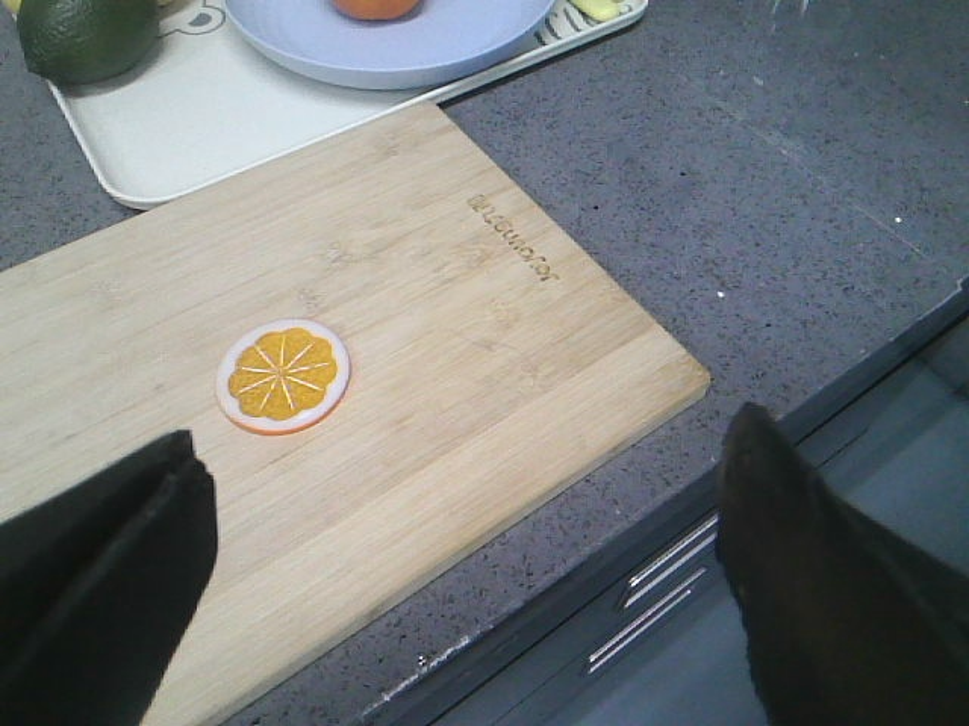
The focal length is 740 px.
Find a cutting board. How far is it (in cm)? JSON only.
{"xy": [509, 369], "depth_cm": 33.3}
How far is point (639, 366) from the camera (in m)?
0.33
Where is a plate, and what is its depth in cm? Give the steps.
Location: (448, 38)
Edge pixels: (252, 44), (521, 44)
Size in the image = 521 - 252 = 269 px
True size ≈ 16.8 cm
Depth = focal length · true size / size in the image = 740 · 16.8 / 269 = 46.2 cm
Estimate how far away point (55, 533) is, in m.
0.07
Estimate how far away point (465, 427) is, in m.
0.32
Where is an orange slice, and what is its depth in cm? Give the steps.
Location: (283, 374)
Edge pixels: (217, 376), (348, 376)
Size in the image = 348 - 217 = 131 px
True size ≈ 5.7 cm
Depth = focal length · true size / size in the image = 740 · 5.7 / 131 = 32.2 cm
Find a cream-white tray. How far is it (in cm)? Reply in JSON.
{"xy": [206, 109], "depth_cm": 45.6}
